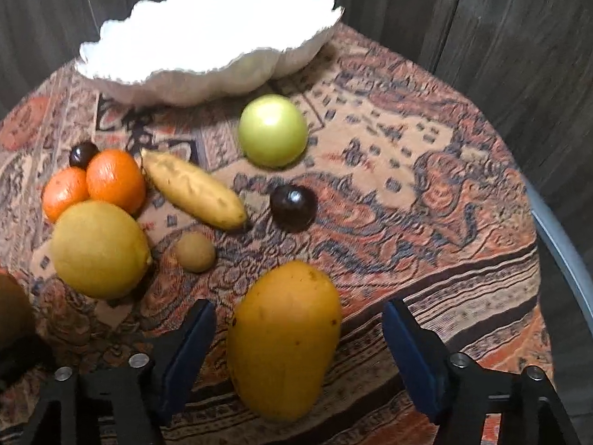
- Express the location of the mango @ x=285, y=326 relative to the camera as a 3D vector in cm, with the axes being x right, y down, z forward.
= (-0.6, 4.2, 11.2)
